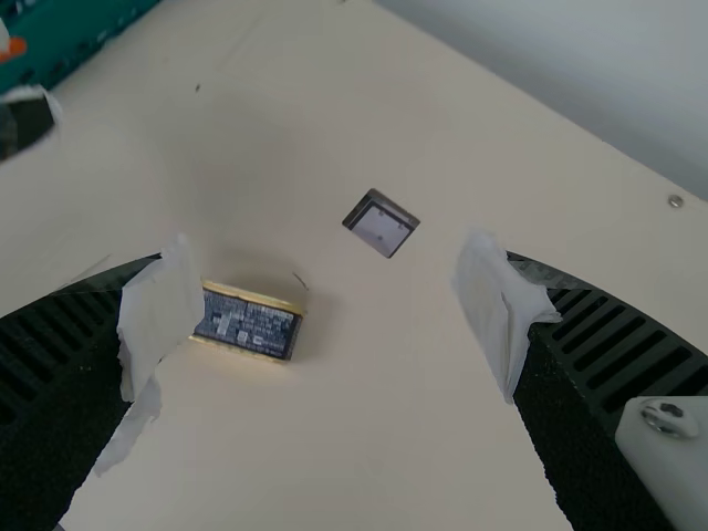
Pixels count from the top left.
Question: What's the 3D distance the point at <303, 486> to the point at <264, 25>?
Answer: Roughly 0.496m.

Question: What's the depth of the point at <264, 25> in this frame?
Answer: The depth is 0.511m.

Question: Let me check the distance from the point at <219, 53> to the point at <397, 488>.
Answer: 0.492m

